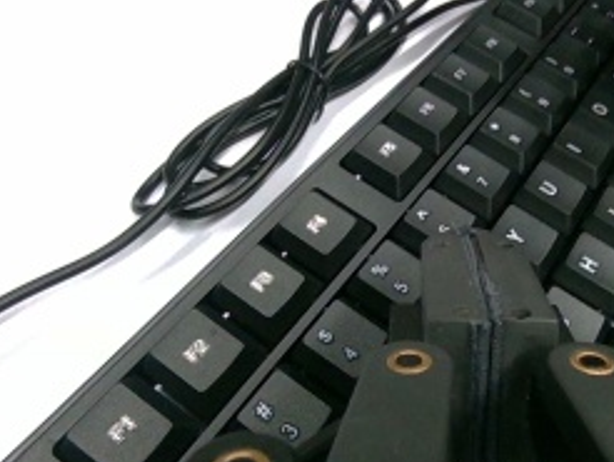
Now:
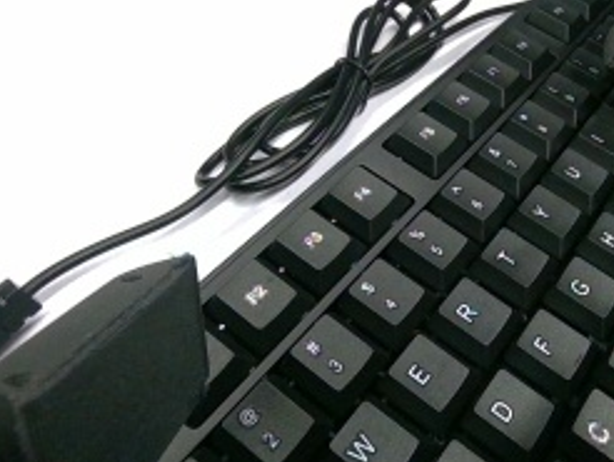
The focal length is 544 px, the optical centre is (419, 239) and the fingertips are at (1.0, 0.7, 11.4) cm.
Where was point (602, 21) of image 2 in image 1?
[578, 12]
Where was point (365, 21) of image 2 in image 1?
[320, 15]
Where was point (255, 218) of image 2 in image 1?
[202, 247]
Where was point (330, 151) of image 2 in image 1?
[284, 165]
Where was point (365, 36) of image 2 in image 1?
[320, 33]
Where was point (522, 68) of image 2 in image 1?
[492, 70]
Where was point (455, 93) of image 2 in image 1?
[419, 101]
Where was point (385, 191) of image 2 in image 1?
[343, 219]
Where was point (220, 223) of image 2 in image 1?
[162, 253]
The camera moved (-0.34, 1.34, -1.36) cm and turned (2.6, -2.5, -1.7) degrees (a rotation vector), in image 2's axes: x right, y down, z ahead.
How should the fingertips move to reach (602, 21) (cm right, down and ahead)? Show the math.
In image 1: (578, 12)
Lens distortion: small
With the camera's turn undone = (578, 12) rotated by (-2.6, 2.5, 1.7) degrees = (607, 43)
Shift in y = 43 - 21 = 22 px
Pixels from centre = 43 - 239 = -196 px
Depth = (focal length * move down - pixels from centre * move ahead) / shift = (544 * 1.34 - (-196) * (-1.36)) / 22 = (728.96 - 266.56) / 22 = 462.4 / 22 = 21.0 cm
Right of the camera = (x - centre x) * depth / focal length = (602 - 419) * 21.0 / 544 = 7.1 cm
Down from the camera = (y - centre y) * depth / focal length = (21 - 239) * 21.0 / 544 = -8.4 cm
From the fingertips = (right, down, depth) - fingertips = (7.1, -8.4, 21.0) - (1.0, 0.7, 11.4) = (6.1, -9.1, 9.6) cm
Would the fingertips close on that exact spot? no
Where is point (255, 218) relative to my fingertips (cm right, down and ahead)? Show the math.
In image 1: (202, 247)
Lens distortion: small
With the camera's turn undone = (202, 247) rotated by (-2.6, 2.5, 1.7) degrees = (228, 265)
Shift in y = 265 - 218 = 47 px
Pixels from centre = 265 - 239 = 26 px
Depth = (focal length * move down - pixels from centre * move ahead) / shift = (544 * 1.34 - 26 * (-1.36)) / 47 = (728.96 - (-35.36)) / 47 = 764.32 / 47 = 16.3 cm
Right of the camera = (x - centre x) * depth / focal length = (255 - 419) * 16.3 / 544 = -4.9 cm
Down from the camera = (y - centre y) * depth / focal length = (218 - 239) * 16.3 / 544 = -0.6 cm
From the fingertips = (right, down, depth) - fingertips = (-4.9, -0.6, 16.3) - (1.0, 0.7, 11.4) = (-5.9, -1.3, 4.9) cm
Would the fingertips close on that exact spot? no
